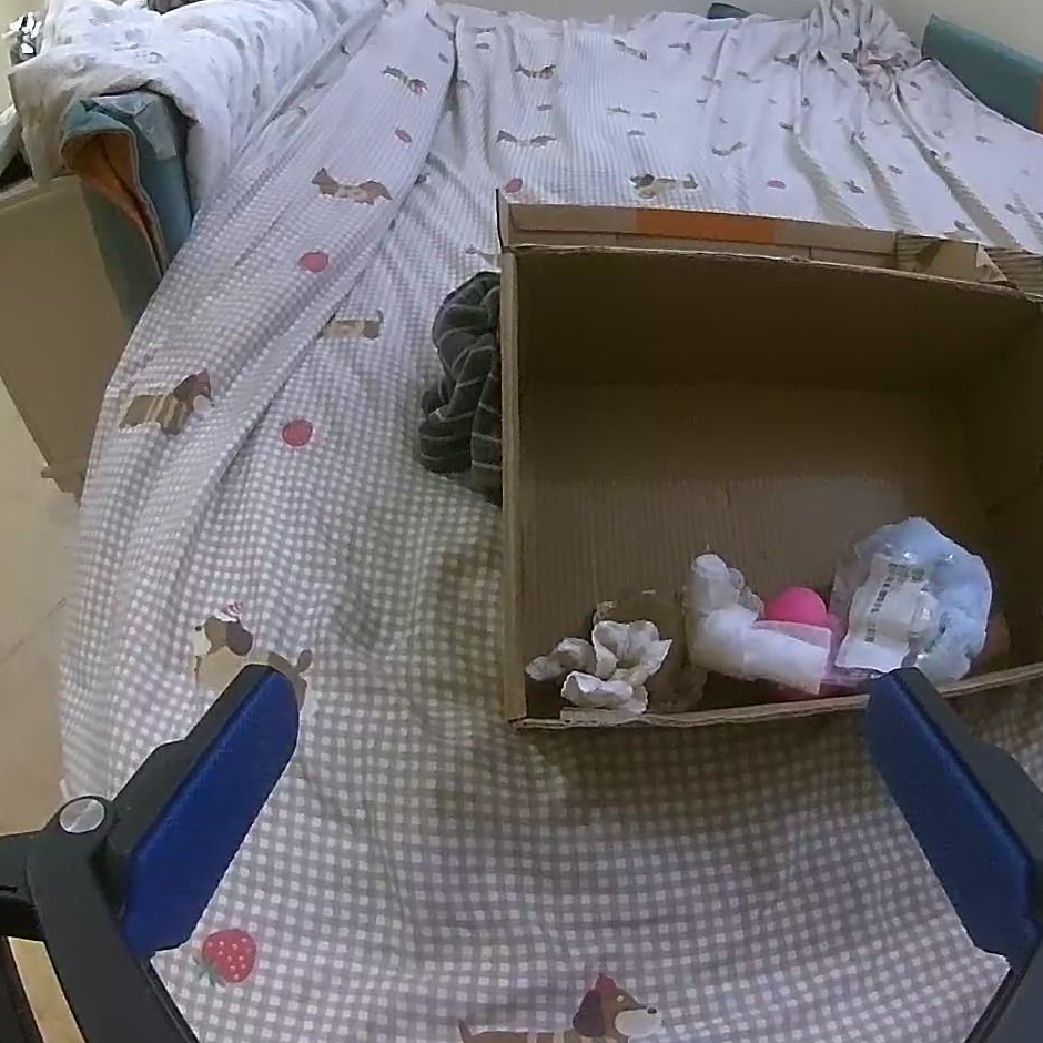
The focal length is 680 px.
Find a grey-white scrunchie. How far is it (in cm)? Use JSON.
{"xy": [607, 659], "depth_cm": 26.7}
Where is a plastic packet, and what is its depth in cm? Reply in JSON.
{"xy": [884, 620], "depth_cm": 26.8}
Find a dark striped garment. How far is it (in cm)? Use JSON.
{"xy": [468, 387], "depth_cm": 36.7}
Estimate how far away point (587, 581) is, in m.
0.320
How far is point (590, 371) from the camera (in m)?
0.352
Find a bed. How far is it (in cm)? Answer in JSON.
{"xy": [391, 826], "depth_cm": 23.4}
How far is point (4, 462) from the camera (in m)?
1.008
